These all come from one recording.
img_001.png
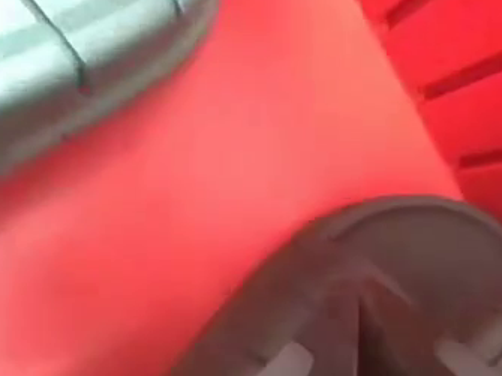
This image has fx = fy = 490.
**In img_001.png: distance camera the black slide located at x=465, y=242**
About 15.3 cm

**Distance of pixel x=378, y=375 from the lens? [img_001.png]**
About 7.7 cm

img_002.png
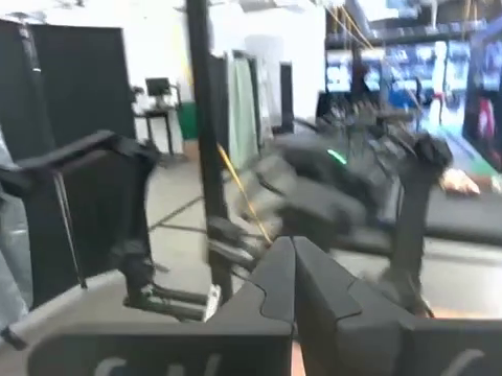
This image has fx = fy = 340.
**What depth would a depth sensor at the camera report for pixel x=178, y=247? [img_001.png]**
About 16.9 cm

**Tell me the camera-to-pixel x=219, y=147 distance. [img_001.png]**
About 17.4 cm

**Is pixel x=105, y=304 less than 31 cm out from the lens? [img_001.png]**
Yes

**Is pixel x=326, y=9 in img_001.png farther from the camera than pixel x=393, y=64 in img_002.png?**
No

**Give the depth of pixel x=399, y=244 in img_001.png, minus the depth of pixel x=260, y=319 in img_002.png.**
9.0 cm

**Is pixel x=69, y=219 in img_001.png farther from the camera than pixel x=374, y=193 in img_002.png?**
No

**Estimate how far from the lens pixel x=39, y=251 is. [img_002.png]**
About 205.3 cm

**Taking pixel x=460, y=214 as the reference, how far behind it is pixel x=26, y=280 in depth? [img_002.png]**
About 110.2 cm

